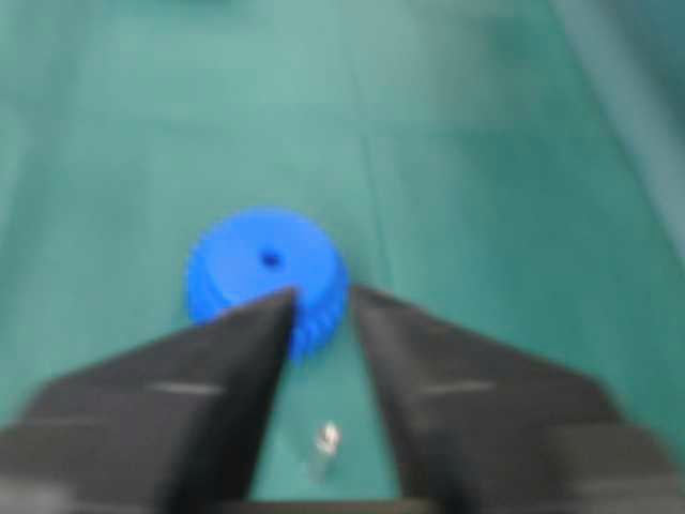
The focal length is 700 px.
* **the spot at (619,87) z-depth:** 0.610 meters
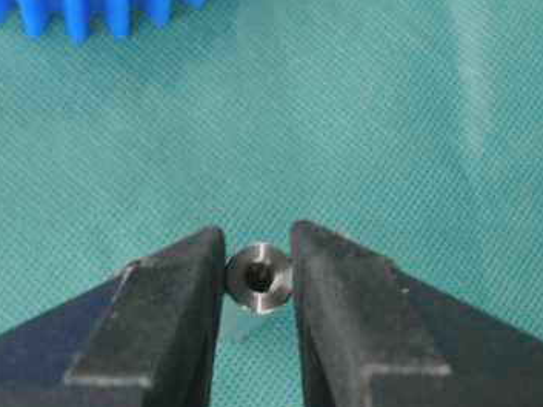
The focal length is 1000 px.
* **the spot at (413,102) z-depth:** 0.212 meters
